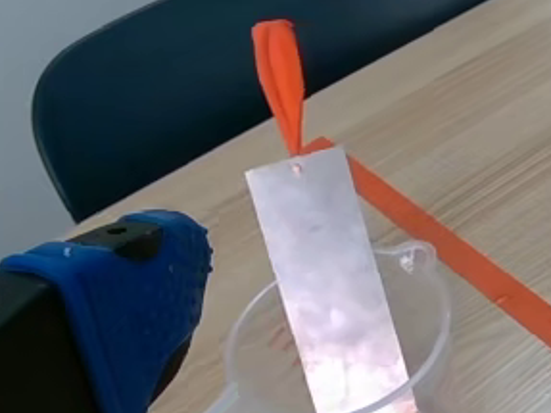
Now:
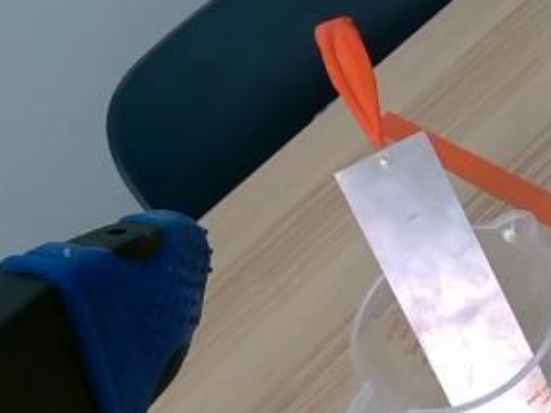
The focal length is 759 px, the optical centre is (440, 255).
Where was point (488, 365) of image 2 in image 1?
[364, 389]
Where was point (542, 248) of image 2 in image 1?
[437, 282]
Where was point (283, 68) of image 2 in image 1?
[227, 76]
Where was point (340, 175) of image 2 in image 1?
[251, 174]
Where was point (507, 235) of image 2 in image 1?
[405, 262]
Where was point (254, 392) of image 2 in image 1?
hidden
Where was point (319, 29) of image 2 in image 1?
[257, 27]
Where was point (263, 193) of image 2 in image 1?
[181, 192]
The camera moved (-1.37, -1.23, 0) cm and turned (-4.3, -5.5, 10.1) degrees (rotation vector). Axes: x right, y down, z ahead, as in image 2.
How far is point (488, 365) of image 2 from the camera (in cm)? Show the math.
Match in image 1: (364, 389)
Lens distortion: small
Without the rotation = (364, 389) rotated by (4.3, 5.5, -10.1) degrees = (457, 335)
Parallax in x = 457 − 488 = -31 px
Pixels from centre = 457 − 440 = 17 px
Depth = (focal length × move right − pixels from centre × move ahead) ÷ parallax = (759 × (-1.37) − 17 × 0) ÷ (-31) = (-1039.83 − 0) ÷ (-31) = -1039.83 ÷ (-31) = 33.5 cm
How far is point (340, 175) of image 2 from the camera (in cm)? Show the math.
Match in image 1: (251, 174)
Lens distortion: small
Without the rotation = (251, 174) rotated by (4.3, 5.5, -10.1) degrees = (309, 146)
Parallax in x = 309 − 340 = -31 px
Pixels from centre = 309 − 440 = -131 px
Depth = (focal length × move right − pixels from centre × move ahead) ÷ parallax = (759 × (-1.37) − (-131) × 0) ÷ (-31) = (-1039.83 − 0) ÷ (-31) = -1039.83 ÷ (-31) = 33.5 cm
